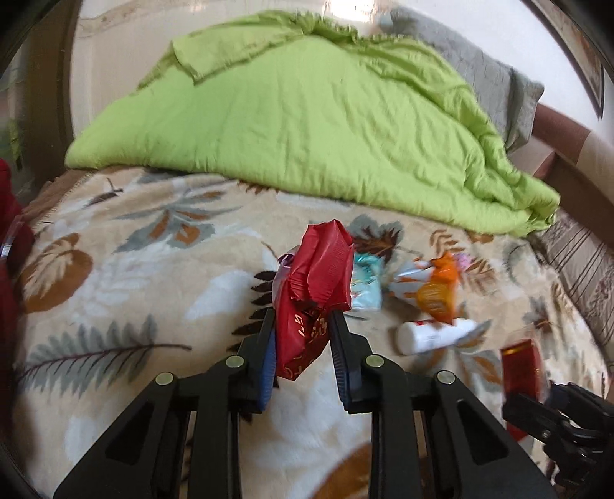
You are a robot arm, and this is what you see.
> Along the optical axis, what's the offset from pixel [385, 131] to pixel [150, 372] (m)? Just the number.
-0.27
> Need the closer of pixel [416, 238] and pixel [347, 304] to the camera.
pixel [347, 304]
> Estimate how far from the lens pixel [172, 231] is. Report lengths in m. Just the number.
0.24
